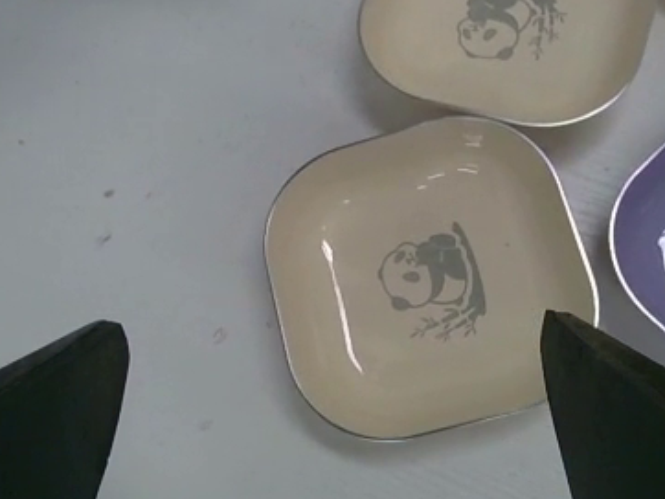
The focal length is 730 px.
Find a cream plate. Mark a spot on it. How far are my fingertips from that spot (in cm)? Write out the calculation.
Where the fingertips would meet: at (332, 334), depth ≈ 14.9 cm
Cream plate: at (421, 244), depth ≈ 37.1 cm
Ahead = object depth - fingertip depth = 37.1 - 14.9 = 22.2 cm
Right of the fingertips ≈ 3.7 cm
Down from the fingertips ≈ -1.7 cm
Distance = √(ahead² + right² + down²) = √(22.2² + 3.7² + (-1.7)²) = 22.6 cm
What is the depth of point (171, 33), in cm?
43.3
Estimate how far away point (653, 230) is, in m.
0.346
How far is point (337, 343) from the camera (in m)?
0.364
